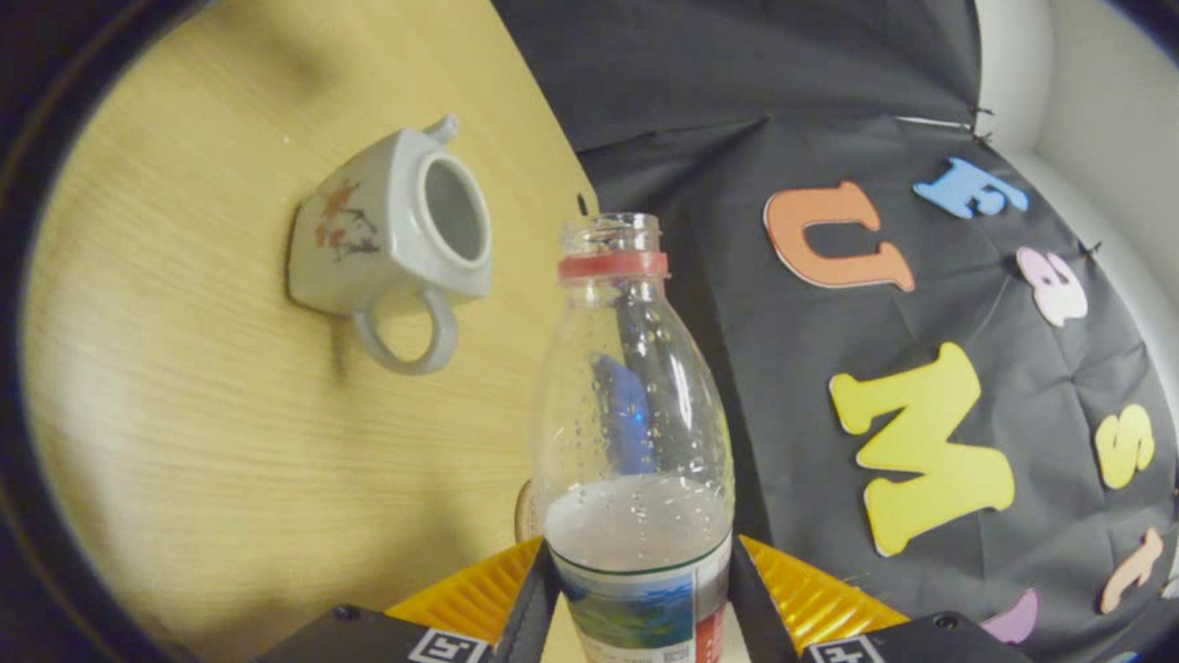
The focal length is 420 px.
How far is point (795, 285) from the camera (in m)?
0.780
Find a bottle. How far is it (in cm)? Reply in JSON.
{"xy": [633, 489], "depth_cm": 10.7}
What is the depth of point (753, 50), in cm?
84.9
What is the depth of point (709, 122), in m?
1.036
